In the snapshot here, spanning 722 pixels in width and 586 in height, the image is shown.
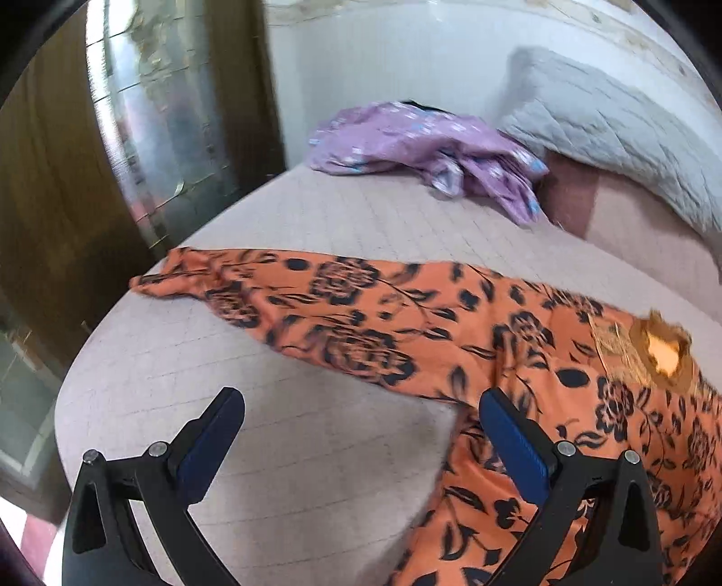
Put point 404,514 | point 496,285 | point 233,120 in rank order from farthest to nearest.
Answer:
point 233,120 → point 496,285 → point 404,514

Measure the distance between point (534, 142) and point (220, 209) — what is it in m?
0.85

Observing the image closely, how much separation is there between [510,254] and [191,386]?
1.267ft

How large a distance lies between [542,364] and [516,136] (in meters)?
0.37

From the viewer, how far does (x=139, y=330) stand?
24.8cm

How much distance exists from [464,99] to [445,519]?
86.9 cm

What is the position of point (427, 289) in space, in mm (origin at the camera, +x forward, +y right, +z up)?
(263, 65, 20)

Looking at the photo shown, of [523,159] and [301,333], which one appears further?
[523,159]

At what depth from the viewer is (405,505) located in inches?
5.58

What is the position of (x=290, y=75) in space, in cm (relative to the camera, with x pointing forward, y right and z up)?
(69.0, -24.6, 82.2)

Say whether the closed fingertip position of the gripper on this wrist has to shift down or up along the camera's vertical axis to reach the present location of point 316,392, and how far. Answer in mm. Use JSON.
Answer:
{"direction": "down", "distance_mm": 28}

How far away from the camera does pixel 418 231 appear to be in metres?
0.35

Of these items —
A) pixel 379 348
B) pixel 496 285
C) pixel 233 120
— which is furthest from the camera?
pixel 233 120

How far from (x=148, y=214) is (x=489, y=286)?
791 millimetres

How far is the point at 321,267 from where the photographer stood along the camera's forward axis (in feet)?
0.98

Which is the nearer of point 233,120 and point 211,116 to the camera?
point 211,116

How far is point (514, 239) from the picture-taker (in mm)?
339

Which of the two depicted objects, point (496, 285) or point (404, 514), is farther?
point (496, 285)

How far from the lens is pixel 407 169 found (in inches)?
18.37

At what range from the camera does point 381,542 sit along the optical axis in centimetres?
12.5

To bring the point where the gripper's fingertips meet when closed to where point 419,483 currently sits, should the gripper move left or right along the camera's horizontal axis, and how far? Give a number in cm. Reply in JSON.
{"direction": "right", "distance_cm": 3.9}

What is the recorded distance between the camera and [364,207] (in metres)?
0.39

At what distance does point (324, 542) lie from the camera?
124 mm

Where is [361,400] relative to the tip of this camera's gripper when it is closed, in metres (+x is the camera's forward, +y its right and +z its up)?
(0.066, 0.001, -0.033)

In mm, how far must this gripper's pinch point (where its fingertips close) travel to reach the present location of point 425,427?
84

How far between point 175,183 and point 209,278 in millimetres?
568

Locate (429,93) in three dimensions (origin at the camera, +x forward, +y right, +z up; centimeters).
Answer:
(60.0, 20.0, 62.1)
